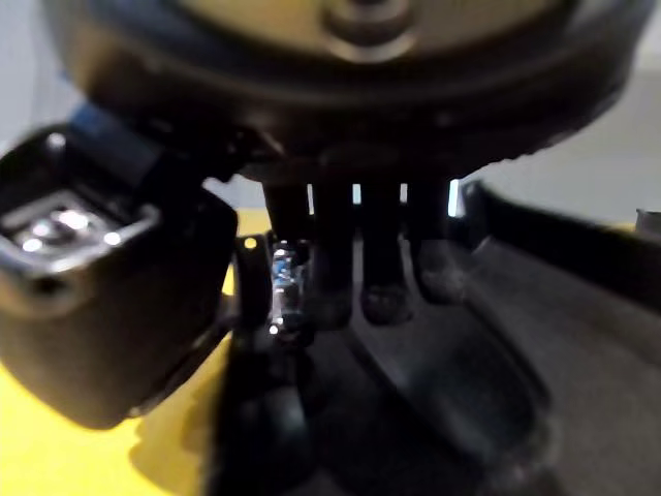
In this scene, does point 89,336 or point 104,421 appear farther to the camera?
point 104,421

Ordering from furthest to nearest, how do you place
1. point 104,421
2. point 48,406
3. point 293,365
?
point 293,365 → point 104,421 → point 48,406

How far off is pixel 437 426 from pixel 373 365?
0.108ft

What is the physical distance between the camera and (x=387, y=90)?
50 mm

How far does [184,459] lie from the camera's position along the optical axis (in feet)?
0.32

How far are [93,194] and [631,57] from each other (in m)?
0.11

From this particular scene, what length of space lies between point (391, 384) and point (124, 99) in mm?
123

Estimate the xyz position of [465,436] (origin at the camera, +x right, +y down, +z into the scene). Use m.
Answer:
(0.047, 0.068, 0.117)

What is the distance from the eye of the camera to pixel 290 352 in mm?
115

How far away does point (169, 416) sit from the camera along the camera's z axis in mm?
105

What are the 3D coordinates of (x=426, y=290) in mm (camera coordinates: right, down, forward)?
(27, 11, 98)

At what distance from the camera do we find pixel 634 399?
0.12 m

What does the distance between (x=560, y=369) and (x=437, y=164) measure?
0.12 meters

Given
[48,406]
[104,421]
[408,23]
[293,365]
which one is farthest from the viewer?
[293,365]

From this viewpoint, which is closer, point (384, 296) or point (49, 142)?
point (49, 142)

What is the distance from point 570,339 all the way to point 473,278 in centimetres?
5.9

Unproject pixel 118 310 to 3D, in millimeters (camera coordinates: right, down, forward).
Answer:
(-45, 11, 63)

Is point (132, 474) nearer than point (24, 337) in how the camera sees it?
No

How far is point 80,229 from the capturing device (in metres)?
0.06

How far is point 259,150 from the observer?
0.06 metres

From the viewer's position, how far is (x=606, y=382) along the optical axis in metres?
0.13

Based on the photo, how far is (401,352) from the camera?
0.15m

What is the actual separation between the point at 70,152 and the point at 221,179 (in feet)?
0.09
